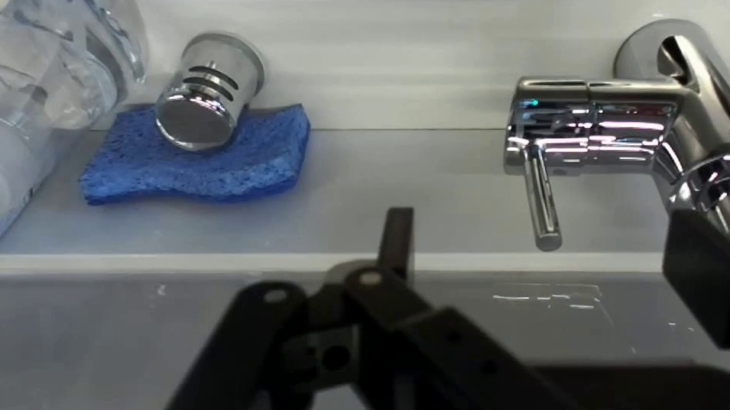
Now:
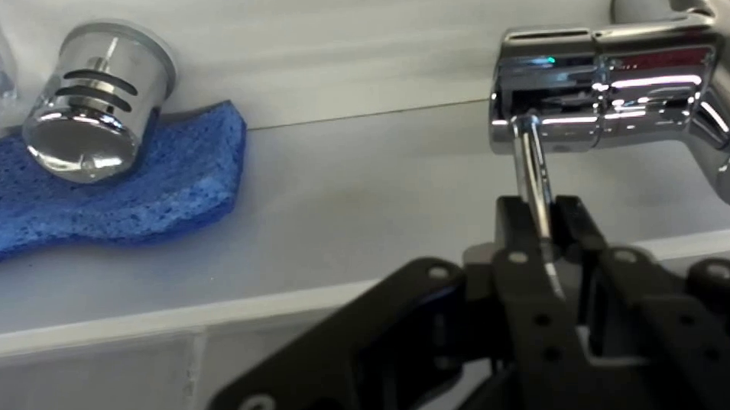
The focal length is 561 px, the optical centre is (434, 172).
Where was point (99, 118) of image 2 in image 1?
[210, 102]
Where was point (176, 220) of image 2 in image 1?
[251, 187]
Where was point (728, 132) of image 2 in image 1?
[681, 170]
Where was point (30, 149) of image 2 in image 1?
[156, 120]
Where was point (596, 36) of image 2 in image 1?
[590, 86]
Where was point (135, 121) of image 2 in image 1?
[234, 108]
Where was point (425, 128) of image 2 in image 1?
[453, 146]
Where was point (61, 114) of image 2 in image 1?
[183, 96]
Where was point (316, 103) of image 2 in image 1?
[368, 115]
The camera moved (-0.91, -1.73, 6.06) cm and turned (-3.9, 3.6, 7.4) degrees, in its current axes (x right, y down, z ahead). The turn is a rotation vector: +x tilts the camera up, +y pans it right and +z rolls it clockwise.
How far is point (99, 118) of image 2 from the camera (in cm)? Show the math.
In image 1: (210, 102)
Lens distortion: small
Without the rotation = (210, 102) rotated by (3.9, -3.6, -7.4) degrees = (156, 93)
Parallax in x = 156 − 99 = 57 px
Pixels from centre = 156 − 434 = -278 px
Depth = (focal length × move right − pixels from centre × move ahead) / parallax = (561 × (-0.91) − (-278) × 6.06) / 57 = (-510.51 − (-1684.68)) / 57 = 1174.17 / 57 = 20.6 cm
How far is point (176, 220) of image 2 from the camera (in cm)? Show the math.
In image 1: (251, 187)
Lens distortion: small
Without the rotation = (251, 187) rotated by (3.9, -3.6, -7.4) degrees = (212, 175)
Parallax in y = 175 − 220 = -45 px
Pixels from centre = 175 − 172 = 3 px
Depth = (focal length × move down − pixels from centre × move ahead) / parallax = (561 × (-1.73) − 3 × 6.06) / (-45) = (-970.53 − 18.18) / (-45) = -988.71 / (-45) = 22.0 cm
